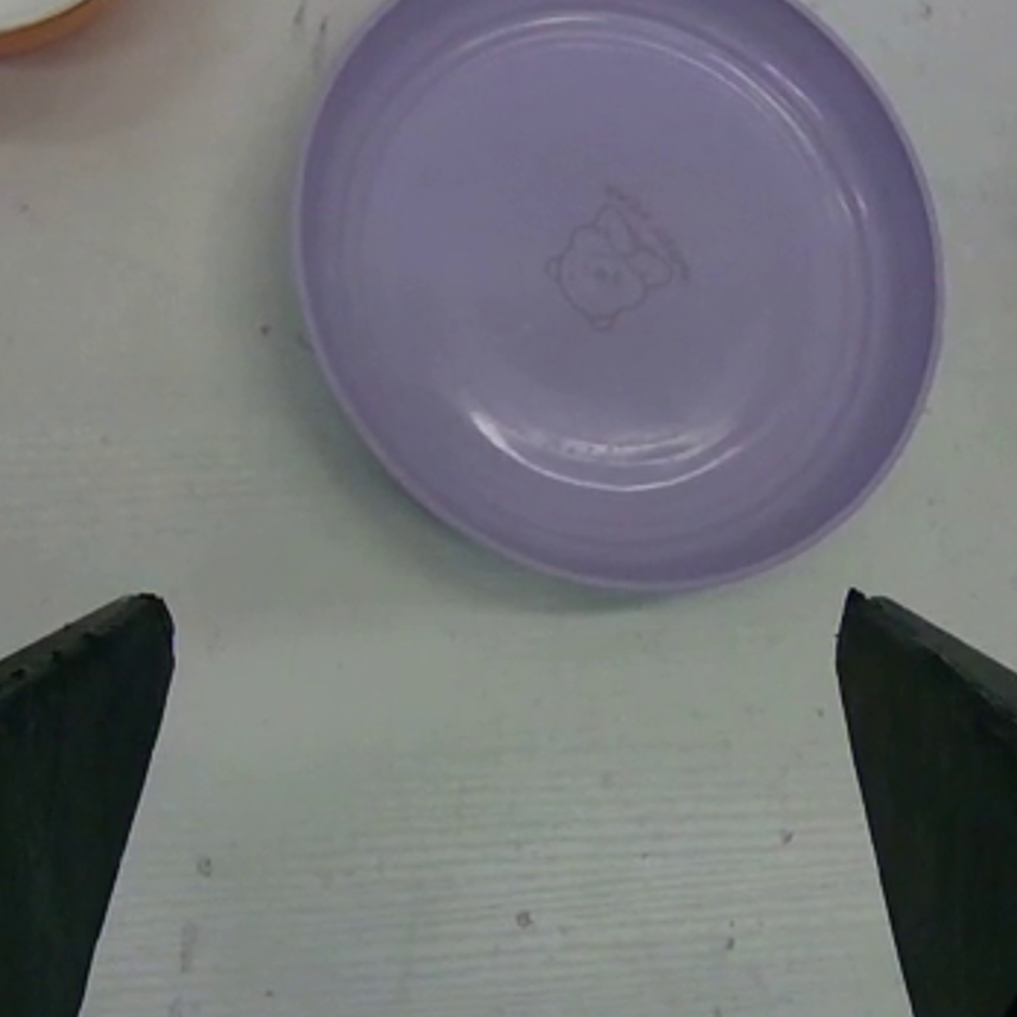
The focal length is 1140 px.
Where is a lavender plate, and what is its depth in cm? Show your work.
Pixel: (618, 252)
Opposite edges: (296, 260), (936, 260)
Span in the image = 936 - 296 = 640 px
Real span ~ 19.4 cm
Depth = focal length * real span / span in the image = 1140 * 19.4 / 640 = 34.6 cm
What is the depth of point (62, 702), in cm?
11.7
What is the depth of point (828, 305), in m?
0.360
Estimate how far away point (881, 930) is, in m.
0.357
